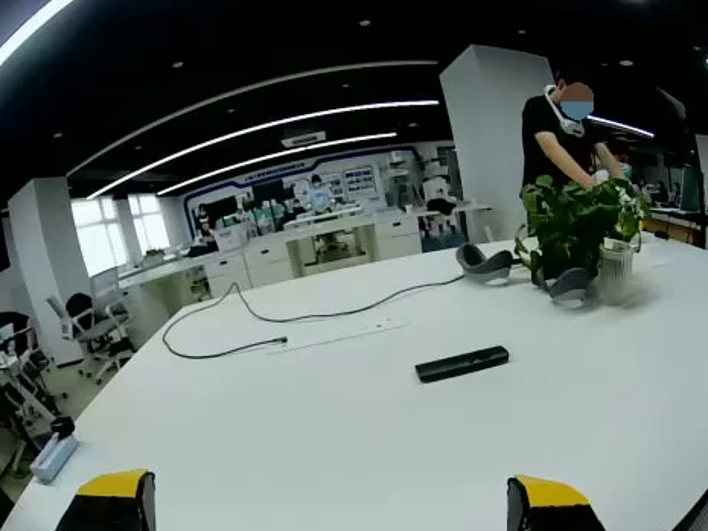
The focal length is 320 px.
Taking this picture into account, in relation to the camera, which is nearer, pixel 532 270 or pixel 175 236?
pixel 532 270

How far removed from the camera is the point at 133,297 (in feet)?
8.304

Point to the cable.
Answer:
(244, 347)

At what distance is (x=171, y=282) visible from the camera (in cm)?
303.3

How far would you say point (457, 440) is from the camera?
0.309 meters

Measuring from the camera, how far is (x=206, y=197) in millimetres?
4901

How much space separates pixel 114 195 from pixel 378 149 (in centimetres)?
419.1

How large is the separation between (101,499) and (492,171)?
3.383 m

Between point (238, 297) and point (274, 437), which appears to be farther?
point (238, 297)

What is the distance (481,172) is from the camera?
10.231 feet

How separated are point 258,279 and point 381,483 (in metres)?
2.591

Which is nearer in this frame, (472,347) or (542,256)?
(472,347)

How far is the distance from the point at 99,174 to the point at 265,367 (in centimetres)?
471.2

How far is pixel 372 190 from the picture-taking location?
4350 millimetres

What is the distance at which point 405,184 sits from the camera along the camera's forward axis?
11.265 feet

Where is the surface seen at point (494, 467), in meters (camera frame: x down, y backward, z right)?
(0.198, -0.258, 0.148)

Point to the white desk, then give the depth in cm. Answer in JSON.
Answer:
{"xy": [334, 460], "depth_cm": 31.3}

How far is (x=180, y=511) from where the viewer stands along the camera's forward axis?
238mm

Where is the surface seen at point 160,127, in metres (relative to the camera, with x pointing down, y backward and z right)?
(-1.890, -3.310, -2.389)
